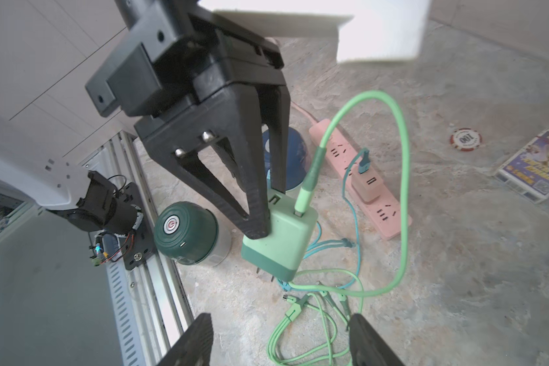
Operator: If depth keying removed only the more distant of the dark green grinder and the green plug adapter at (279,237), would the green plug adapter at (279,237) stay in the picture?
A: no
B: yes
Robot: B
Operator: After rotating the frame by 180°, which direction from the chip at (466,139), left or right, would you look to find the dark green grinder?
A: right
B: left
Robot: A
Operator: If the pink adapter at (368,186) were turned to face toward the dark green grinder, which way would it face in the image, left or right?
A: right
B: left
Robot: B
Operator: If the picture were rotated 90 degrees to the left, would the pink adapter at (368,186) sit above or below the green plug adapter at (279,237)?
A: below
B: above
Robot: B
Operator: To make 'the dark green grinder is ___ the camera than the green plug adapter at (279,237)' true, which would you put in the blank, closer to or farther from?
A: closer to
B: farther from
Robot: B
Operator: To help someone find the green plug adapter at (279,237), should I tell them to look left of the chip at (466,139) in the image?
A: yes
B: no
Robot: A
